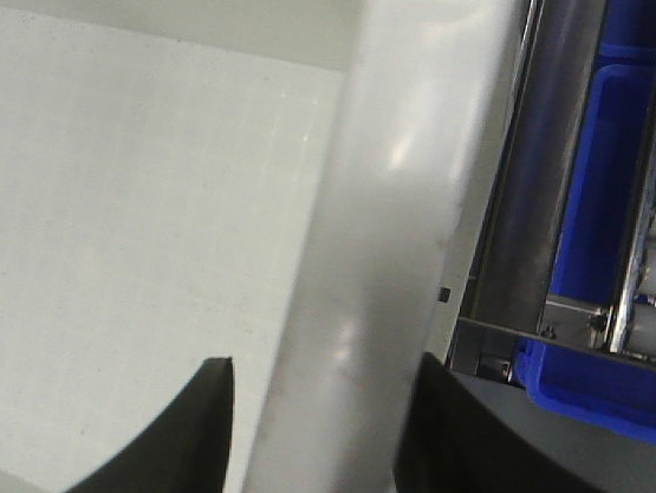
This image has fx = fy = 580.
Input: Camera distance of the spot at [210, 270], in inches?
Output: about 11.6 in
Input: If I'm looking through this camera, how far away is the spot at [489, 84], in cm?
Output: about 7.4 cm
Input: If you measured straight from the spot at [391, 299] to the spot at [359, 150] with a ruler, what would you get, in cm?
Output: about 2.1 cm
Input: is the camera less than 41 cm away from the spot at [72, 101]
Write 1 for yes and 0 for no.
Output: 1
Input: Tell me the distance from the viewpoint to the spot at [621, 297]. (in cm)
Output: about 34.4 cm
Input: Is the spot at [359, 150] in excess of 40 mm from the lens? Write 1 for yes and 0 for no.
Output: 1
